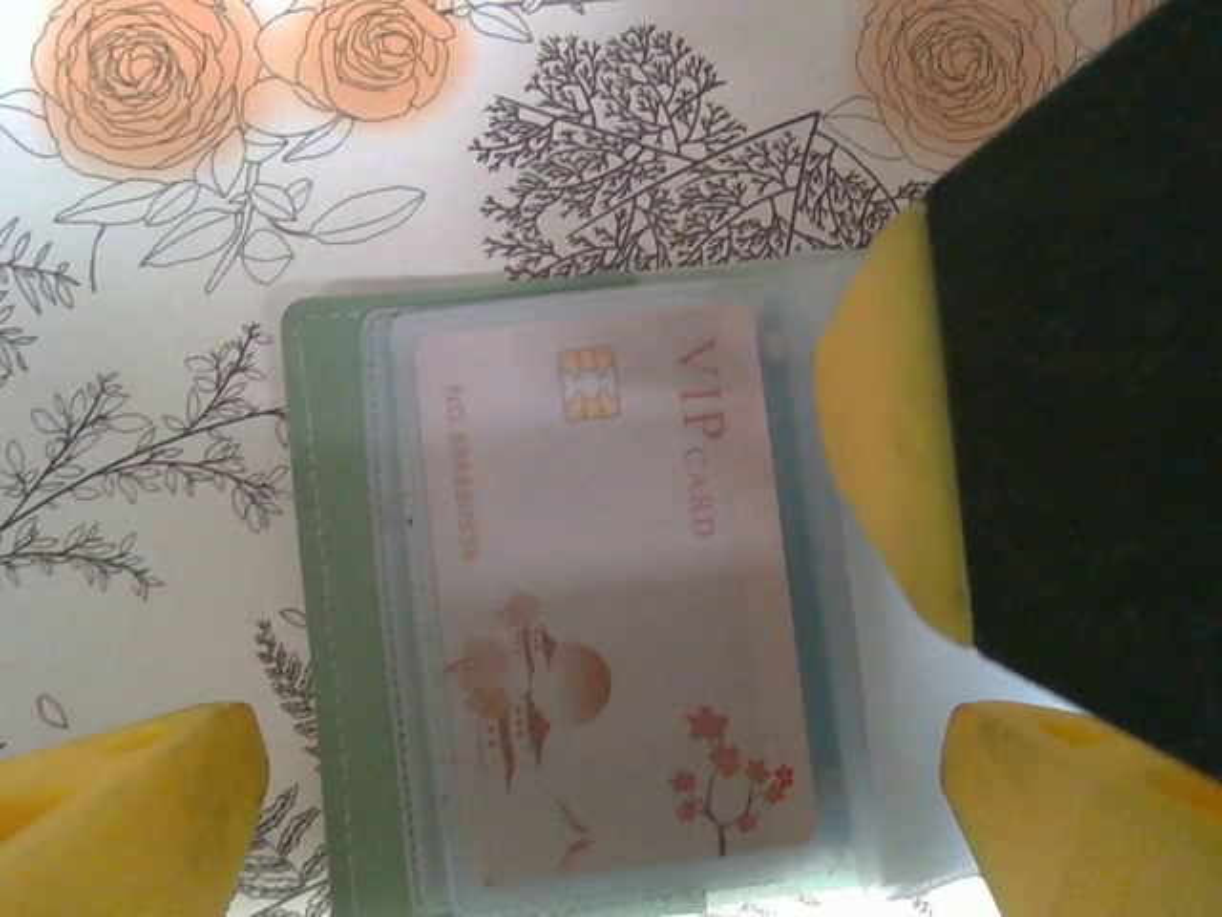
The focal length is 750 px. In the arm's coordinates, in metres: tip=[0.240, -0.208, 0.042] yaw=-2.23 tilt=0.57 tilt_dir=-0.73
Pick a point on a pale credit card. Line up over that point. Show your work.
Pale credit card: pixel (611, 593)
Going straight down, the gripper lands at: (624, 696)
Offset right in the image ≈ -0.002 m
Offset up in the image ≈ 0.016 m
Image right, in the arm's axes = (cos(yaw), sin(yaw)) = (cos(-2.23), sin(-2.23)) = (-0.612, -0.790)
Image up, in the arm's axes = (-sin(yaw), cos(yaw)) = (0.790, -0.612)
Move = offset right × image right + offset up × image up = -0.002 × (-0.612, -0.790) + 0.016 × (0.790, -0.612) = (0.014, -0.008) m
Goal = tip + move = (0.240, -0.208) + (0.014, -0.008) = (0.254, -0.216) m
Distance to move = √(0.014² + (-0.008)²) = 0.016 m
Lined up to begin with (within 0.02 m)? 0.016 < 0.02, so yes
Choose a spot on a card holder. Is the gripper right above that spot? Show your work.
Card holder: pixel (335, 612)
Going straight down, the gripper lands at: (624, 696)
Offset right in the image ≈ -0.048 m
Offset up in the image ≈ 0.013 m
Image right, in the arm's axes = (cos(yaw), sin(yaw)) = (cos(-2.23), sin(-2.23)) = (-0.612, -0.790)
Image up, in the arm's axes = (-sin(yaw), cos(yaw)) = (0.790, -0.612)
Move = offset right × image right + offset up × image up = -0.048 × (-0.612, -0.790) + 0.013 × (0.790, -0.612) = (0.040, 0.030) m
Goal = tip + move = (0.240, -0.208) + (0.040, 0.030) = (0.280, -0.178) m
Distance to move = √(0.040² + 0.030²) = 0.050 m
Lined up (within 0.02 m)? 0.050 ≥ 0.02, so no
